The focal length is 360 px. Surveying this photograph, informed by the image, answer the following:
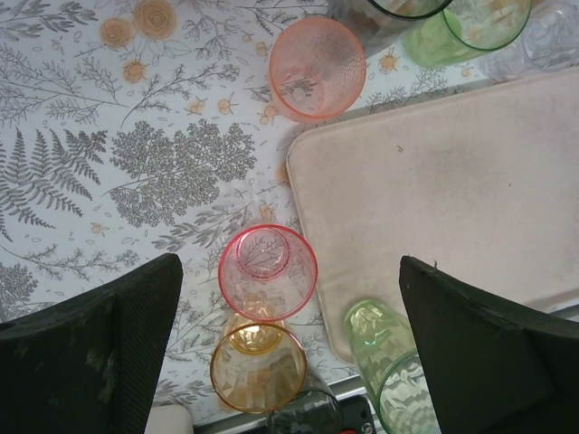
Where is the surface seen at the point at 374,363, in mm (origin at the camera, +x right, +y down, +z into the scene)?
(72, 119, 288)

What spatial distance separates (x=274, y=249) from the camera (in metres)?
0.385

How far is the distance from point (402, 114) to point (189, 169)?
0.770 ft

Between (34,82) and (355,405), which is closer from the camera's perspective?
(34,82)

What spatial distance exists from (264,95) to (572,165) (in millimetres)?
369

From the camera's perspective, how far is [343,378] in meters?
0.414

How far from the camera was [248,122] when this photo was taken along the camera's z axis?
36.8 cm

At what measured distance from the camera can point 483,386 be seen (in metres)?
0.084

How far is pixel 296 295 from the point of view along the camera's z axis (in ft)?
1.079

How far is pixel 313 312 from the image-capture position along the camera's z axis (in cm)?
40.0

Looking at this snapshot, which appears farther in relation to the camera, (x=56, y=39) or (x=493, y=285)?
(x=493, y=285)

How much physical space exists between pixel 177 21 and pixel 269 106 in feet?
0.397

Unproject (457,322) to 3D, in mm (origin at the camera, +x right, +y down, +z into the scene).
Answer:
(47, 29, 97)

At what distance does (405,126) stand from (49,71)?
1.198 ft

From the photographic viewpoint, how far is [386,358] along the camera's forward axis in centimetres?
27.7

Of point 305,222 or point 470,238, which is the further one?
point 470,238

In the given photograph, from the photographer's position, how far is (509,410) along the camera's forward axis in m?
0.074

